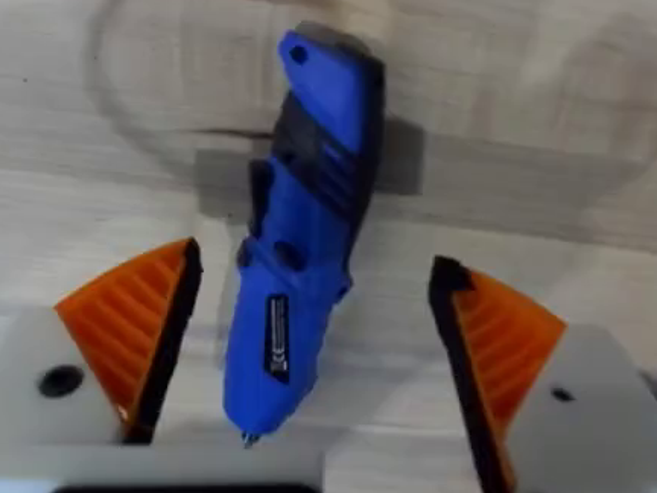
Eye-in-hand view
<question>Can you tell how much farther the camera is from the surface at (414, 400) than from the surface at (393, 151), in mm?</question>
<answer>73 mm</answer>
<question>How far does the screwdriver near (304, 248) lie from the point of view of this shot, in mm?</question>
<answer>243 mm</answer>
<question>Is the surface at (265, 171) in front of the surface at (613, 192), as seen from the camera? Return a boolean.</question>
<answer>true</answer>
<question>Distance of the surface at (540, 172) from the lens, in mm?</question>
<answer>272 mm</answer>
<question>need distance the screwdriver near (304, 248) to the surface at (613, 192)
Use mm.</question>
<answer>157 mm</answer>
